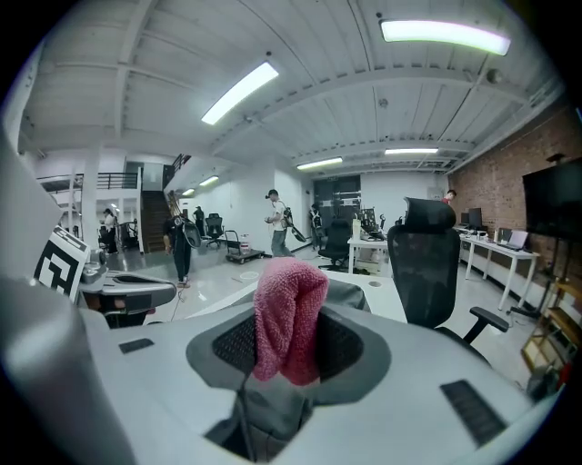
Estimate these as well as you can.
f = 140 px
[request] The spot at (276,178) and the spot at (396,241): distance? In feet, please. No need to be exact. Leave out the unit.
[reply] 11
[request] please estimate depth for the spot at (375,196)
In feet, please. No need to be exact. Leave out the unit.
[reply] 14
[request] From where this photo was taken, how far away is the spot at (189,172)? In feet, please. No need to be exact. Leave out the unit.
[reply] 12
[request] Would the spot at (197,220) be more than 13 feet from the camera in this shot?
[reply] Yes
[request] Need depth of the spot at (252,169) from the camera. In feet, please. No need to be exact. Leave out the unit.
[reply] 12
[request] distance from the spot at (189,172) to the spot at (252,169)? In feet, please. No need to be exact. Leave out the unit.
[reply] 7
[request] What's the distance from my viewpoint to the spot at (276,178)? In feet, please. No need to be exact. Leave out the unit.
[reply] 11
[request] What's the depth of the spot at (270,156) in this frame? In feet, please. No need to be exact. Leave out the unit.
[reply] 11
